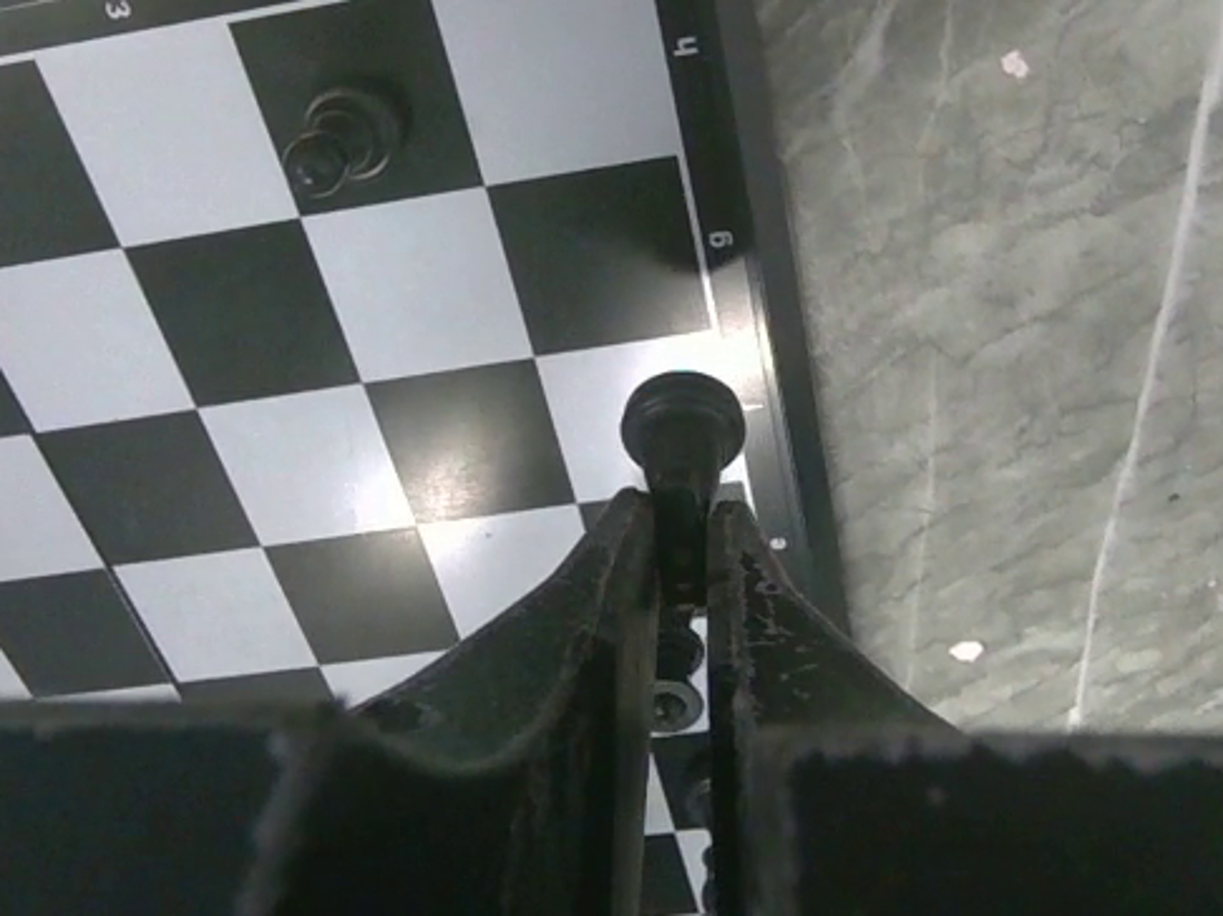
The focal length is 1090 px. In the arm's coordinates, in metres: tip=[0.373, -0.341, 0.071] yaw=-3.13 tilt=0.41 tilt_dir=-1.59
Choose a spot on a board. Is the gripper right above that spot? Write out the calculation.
Board: pixel (147, 408)
Going straight down, the gripper lands at: (697, 359)
Error right in the image ≈ -0.100 m
Error up in the image ≈ -0.011 m
Image right, in the arm's axes = (cos(yaw), sin(yaw)) = (cos(-3.13), sin(-3.13)) = (-1.000, -0.012)
Image up, in the arm's axes = (-sin(yaw), cos(yaw)) = (0.012, -1.000)
Move = error right × image right + error up × image up = -0.100 × (-1.000, -0.012) + (-0.011) × (0.012, -1.000) = (0.100, 0.012) m
Target = tip + move = (0.373, -0.341) + (0.100, 0.012) = (0.473, -0.329) m
Length of the move = √(0.100² + 0.012²) = 0.101 m
Lined up (within 0.02 m)? 0.101 ≥ 0.02, so no
